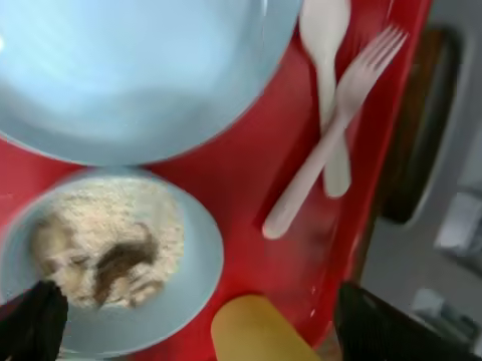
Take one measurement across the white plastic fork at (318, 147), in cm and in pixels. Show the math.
True size: about 16.6 cm
Endpoints: (264, 234), (393, 27)
Size in pixels = sqrt((393 - 264)^2 + (234 - 27)^2) = 244 px
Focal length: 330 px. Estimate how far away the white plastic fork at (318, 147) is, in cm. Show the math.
Distance = focal length * true size / size in pixels = 330 * 16.6 / 244 = 22.5 cm
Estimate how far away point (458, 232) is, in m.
0.226
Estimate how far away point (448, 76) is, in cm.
21.7
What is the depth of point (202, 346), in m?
0.293
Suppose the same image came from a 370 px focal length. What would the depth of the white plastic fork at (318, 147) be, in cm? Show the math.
Distance = focal length * true size / size in pixels = 370 * 16.6 / 244 = 25.2 cm
